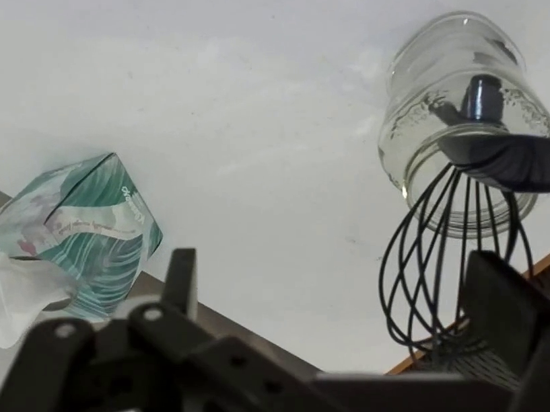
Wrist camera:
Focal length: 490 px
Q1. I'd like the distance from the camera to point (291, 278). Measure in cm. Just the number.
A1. 55.6

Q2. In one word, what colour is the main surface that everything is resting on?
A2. White

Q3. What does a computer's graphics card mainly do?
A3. Renders images for display

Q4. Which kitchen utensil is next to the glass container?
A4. A black wire whisk is next to the glass jar.

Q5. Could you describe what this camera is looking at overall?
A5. The camera looks down at a white surface, with dark gripper parts along the bottom edge. On the right are a clear glass jar and a black wire whisk. On the left is a teal patterned tissue box with a white tissue sticking out.

